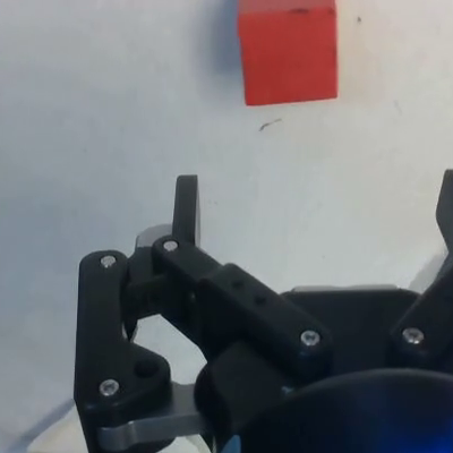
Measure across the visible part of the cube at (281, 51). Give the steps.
Actual size ~ 4.8 cm
Edge pixels: (242, 53), (337, 50)
Apparent size = sqrt((337 - 242)**2 + (53 - 50)**2) = 95 px
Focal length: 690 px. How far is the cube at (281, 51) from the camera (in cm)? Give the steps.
Distance from the camera = focal length * actual size / apparent size = 690 * 4.8 / 95 = 34.9 cm
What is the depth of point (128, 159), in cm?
45.0
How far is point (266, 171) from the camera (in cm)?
45.2
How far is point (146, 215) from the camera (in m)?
0.479
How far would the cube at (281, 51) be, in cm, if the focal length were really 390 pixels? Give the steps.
Distance from the camera = focal length * actual size / apparent size = 390 * 4.8 / 95 = 19.7 cm
